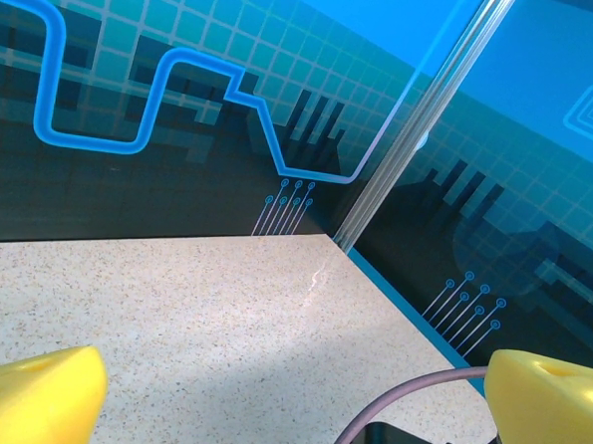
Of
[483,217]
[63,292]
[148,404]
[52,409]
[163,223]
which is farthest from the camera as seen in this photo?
[483,217]

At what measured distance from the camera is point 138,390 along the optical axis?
1.310 feet

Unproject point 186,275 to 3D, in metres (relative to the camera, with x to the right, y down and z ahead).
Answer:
(-0.166, 0.081, 0.583)

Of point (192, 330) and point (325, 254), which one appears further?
point (325, 254)

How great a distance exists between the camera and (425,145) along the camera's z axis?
830 mm

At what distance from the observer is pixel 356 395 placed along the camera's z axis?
54.1 cm

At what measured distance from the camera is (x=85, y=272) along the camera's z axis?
0.49 meters

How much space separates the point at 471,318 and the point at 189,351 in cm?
55.8

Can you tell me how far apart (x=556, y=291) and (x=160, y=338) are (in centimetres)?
64.1

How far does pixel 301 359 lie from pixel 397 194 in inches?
18.49

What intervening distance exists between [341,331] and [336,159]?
331mm

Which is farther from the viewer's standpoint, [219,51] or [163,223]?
[163,223]

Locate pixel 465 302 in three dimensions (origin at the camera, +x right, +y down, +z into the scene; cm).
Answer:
(33.6, 15.9, 77.0)

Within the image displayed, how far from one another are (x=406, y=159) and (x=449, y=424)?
514 mm

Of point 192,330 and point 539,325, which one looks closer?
point 192,330

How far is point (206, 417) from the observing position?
412 millimetres

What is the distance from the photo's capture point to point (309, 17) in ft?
1.77

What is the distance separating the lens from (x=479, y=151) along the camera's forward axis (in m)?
0.75

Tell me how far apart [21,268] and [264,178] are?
15.08 inches

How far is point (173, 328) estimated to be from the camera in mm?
490

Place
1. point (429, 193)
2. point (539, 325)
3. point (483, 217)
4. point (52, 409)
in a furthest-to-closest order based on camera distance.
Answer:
point (429, 193), point (483, 217), point (539, 325), point (52, 409)

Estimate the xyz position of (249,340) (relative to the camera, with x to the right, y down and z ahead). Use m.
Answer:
(-0.065, 0.164, 0.533)

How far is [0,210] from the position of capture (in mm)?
452
